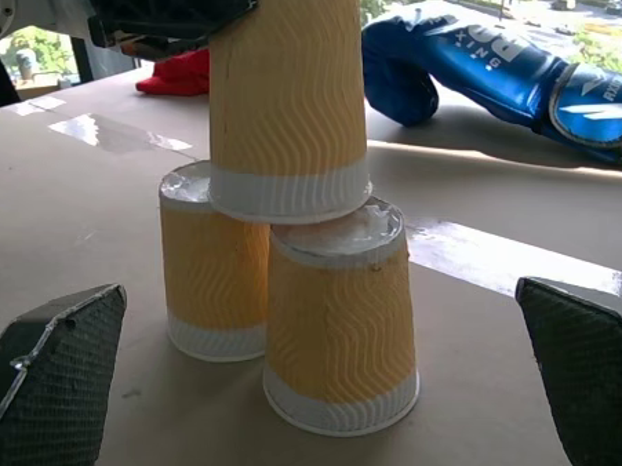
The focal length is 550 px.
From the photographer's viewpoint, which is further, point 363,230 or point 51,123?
point 51,123

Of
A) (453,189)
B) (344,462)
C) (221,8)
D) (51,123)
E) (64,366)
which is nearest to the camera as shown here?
(64,366)

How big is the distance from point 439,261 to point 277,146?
0.17 m

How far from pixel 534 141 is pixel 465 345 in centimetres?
27.8

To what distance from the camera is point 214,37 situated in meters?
0.20

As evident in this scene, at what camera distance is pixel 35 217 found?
1.364 ft

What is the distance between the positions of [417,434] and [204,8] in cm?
18.3

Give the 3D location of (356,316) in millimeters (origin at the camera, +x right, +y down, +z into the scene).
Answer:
(17, 32, 211)

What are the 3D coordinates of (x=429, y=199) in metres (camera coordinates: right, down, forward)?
(0.085, -0.024, 0.409)

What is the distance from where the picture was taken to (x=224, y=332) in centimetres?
26.2

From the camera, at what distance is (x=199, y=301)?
0.26 metres

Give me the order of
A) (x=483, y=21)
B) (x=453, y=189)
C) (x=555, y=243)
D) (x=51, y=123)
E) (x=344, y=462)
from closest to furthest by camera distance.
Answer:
(x=344, y=462) < (x=555, y=243) < (x=453, y=189) < (x=483, y=21) < (x=51, y=123)

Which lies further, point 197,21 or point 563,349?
point 197,21

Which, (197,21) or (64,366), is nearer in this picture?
(64,366)

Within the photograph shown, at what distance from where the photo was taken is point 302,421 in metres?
0.23

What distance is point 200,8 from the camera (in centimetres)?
19.1

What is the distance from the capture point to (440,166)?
0.46 meters

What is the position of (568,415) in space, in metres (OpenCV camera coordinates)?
(0.040, 0.028, 0.087)

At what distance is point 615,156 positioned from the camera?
42.9 centimetres

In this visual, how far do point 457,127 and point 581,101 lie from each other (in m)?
0.11

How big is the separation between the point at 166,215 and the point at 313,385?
0.334 feet

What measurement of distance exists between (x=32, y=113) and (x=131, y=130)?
0.19 m

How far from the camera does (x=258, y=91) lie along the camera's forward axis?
195 mm
